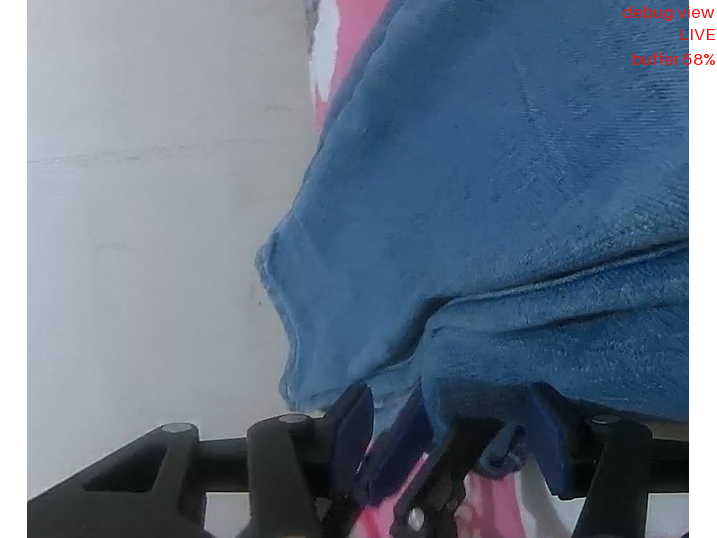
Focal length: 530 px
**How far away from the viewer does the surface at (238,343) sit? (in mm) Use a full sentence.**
Along the camera's viewing axis, the surface at (238,343) is 1182 mm out.

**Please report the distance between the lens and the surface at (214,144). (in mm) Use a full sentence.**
The surface at (214,144) sits 1122 mm from the camera.

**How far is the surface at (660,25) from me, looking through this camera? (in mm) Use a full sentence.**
The z-distance from the camera to the surface at (660,25) is 93 mm.

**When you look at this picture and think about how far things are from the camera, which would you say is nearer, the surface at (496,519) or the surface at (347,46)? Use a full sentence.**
Depth-wise, of the surface at (496,519) and the surface at (347,46), the nearer is the surface at (496,519).

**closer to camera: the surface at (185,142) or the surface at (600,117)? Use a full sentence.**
Between the surface at (185,142) and the surface at (600,117), the lens is nearest to the surface at (600,117).

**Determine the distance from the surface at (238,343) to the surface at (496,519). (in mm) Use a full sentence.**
The Euclidean distance from the surface at (238,343) to the surface at (496,519) measures 1001 mm.

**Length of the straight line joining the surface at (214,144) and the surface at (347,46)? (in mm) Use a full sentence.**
The direct distance between the surface at (214,144) and the surface at (347,46) works out to 841 mm.

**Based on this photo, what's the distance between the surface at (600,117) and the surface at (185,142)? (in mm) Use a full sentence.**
The straight-line distance between the surface at (600,117) and the surface at (185,142) is 1106 mm.

